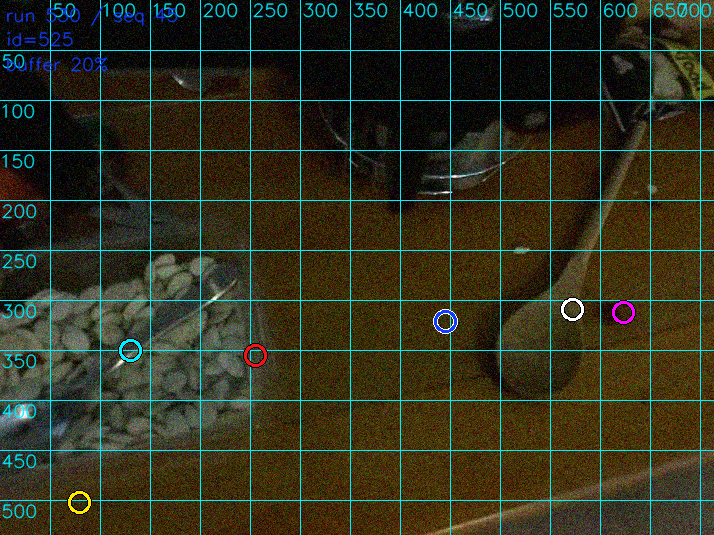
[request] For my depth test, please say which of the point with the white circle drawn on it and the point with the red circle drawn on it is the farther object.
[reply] point with the white circle drawn on it
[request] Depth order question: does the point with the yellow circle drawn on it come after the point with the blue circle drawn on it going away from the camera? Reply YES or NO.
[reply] NO.
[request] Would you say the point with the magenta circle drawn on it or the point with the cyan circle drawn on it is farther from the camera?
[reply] point with the magenta circle drawn on it
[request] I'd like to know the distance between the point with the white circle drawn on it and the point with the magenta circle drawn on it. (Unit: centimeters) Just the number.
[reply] 4.6
